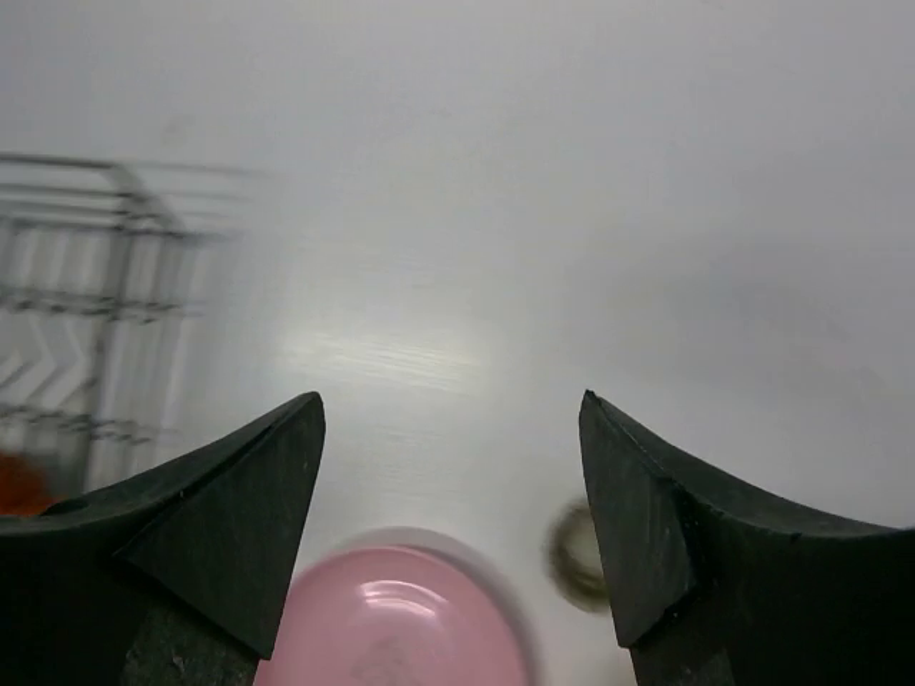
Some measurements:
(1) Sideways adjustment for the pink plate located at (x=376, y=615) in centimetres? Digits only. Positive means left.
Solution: 6.3
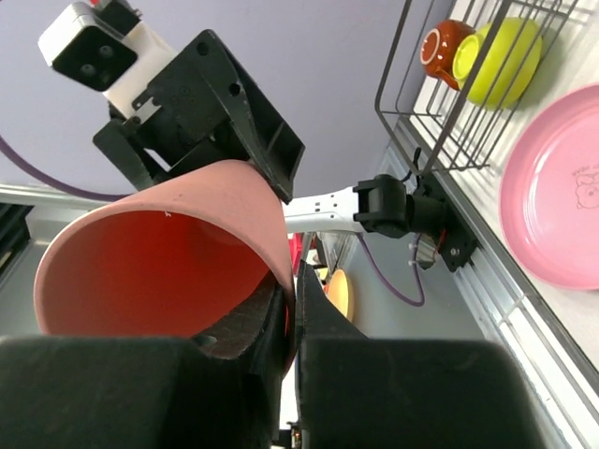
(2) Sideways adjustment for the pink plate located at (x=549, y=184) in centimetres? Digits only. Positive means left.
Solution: -27.4
